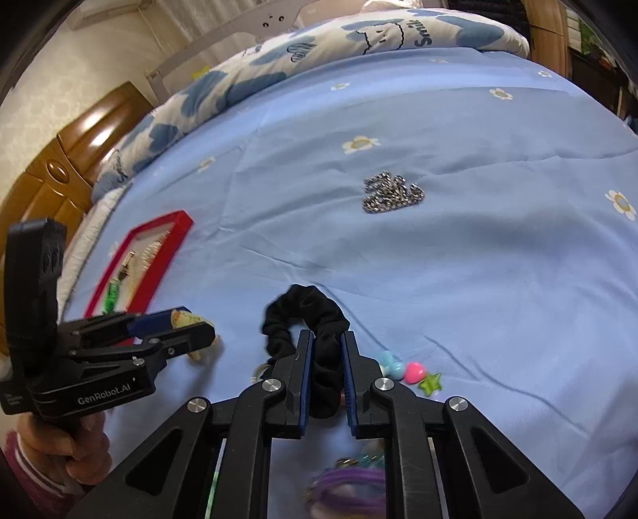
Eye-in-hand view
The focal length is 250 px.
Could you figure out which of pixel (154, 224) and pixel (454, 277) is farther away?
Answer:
Pixel (154, 224)
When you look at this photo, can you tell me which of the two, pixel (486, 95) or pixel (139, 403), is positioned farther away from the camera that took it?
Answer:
Pixel (486, 95)
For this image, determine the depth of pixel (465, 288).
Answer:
Approximately 14.0 cm
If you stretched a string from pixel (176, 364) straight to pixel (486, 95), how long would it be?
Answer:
Approximately 57.3 cm
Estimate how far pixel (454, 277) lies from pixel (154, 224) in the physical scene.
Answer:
Approximately 44.1 cm
